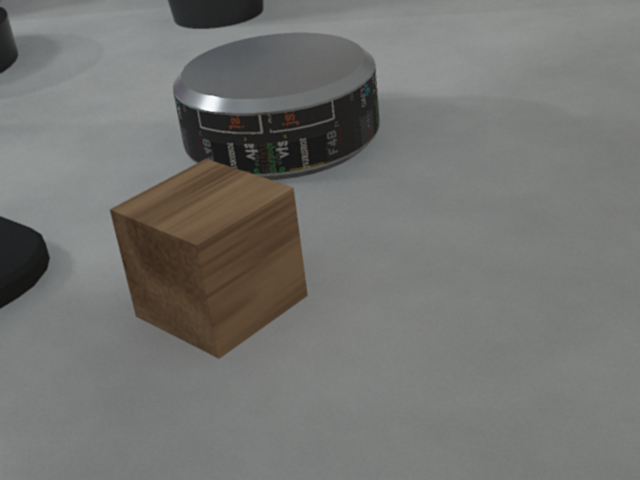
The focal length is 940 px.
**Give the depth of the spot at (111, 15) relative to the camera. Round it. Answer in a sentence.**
Measured from the camera, the spot at (111, 15) is 0.60 m away.

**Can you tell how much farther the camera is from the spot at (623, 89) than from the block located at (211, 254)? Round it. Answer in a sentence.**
With the block located at (211, 254) set to zero depth, the spot at (623, 89) sits at 0.16 m.

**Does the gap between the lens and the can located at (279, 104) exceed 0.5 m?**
No.

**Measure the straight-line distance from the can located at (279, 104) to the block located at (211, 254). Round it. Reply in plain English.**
Straight-line distance, the can located at (279, 104) to the block located at (211, 254): 0.11 m.

